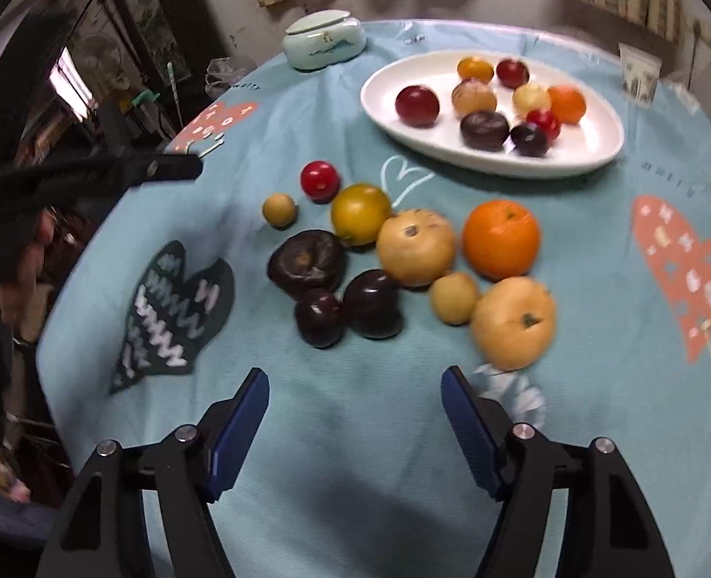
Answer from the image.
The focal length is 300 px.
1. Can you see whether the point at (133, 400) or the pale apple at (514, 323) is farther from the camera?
point at (133, 400)
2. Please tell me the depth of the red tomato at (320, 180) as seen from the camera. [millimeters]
210
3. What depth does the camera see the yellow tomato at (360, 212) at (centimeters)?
17.2
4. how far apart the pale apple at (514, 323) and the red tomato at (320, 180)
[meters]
0.161
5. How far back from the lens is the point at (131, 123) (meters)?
1.961
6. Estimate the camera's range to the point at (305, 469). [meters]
0.134
